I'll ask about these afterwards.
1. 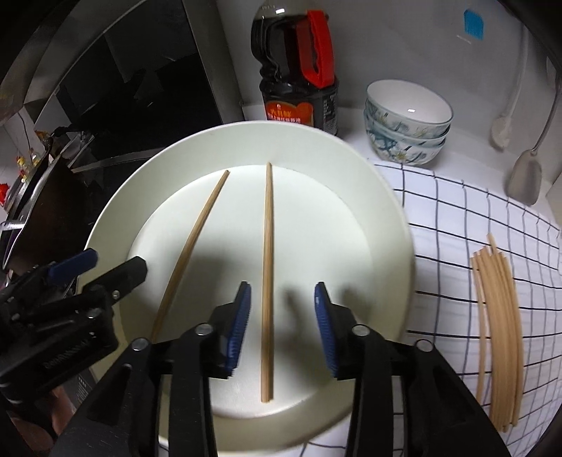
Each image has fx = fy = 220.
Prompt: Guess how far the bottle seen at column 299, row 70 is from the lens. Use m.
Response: 0.19 m.

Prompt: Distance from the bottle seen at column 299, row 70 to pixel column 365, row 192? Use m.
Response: 0.16 m.

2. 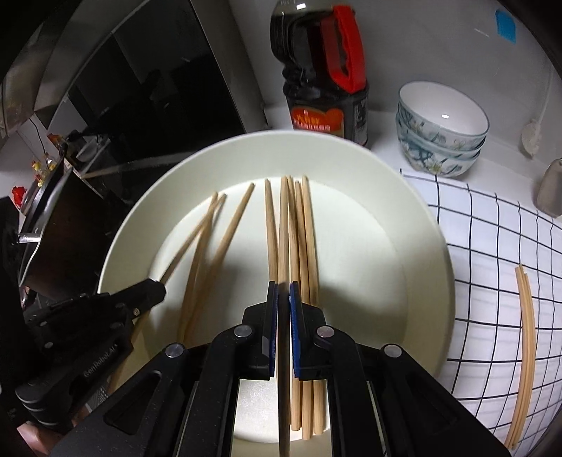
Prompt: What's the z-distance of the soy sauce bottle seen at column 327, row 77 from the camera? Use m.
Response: 0.17 m.

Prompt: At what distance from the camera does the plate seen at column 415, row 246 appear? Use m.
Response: 0.14 m.

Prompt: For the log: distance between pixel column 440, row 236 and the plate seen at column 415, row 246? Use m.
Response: 0.03 m.

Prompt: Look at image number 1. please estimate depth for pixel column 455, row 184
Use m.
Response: 0.21 m.

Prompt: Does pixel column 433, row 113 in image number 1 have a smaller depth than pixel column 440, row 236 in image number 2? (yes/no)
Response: No.

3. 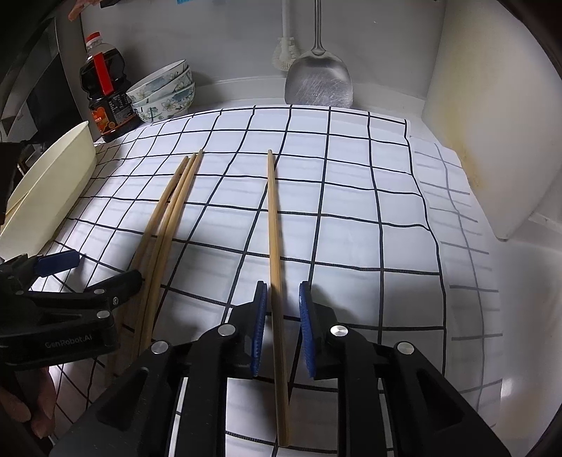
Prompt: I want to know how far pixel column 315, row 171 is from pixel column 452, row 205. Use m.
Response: 0.15 m.

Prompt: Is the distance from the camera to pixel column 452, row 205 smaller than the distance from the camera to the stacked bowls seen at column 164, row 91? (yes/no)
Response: Yes.

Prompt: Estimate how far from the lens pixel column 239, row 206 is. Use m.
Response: 0.17 m.

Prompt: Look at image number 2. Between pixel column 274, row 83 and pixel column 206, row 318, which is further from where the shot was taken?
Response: Pixel column 274, row 83.

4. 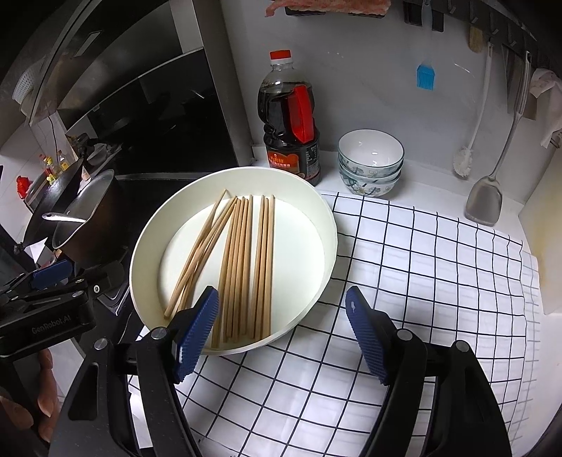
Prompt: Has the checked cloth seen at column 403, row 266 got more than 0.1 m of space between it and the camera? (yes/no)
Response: Yes.

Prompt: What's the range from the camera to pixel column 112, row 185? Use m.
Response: 0.28 m.

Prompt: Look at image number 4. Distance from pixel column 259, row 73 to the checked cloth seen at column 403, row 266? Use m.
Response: 0.43 m.

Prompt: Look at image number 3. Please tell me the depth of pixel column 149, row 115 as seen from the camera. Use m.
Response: 0.26 m.

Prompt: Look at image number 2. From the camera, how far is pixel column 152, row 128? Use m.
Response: 0.31 m.

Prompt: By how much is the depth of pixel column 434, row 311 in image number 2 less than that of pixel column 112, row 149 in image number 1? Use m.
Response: 0.27 m.

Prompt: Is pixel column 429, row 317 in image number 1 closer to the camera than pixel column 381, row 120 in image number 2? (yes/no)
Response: Yes.

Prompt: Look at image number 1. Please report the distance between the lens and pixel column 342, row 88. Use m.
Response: 0.26 m.

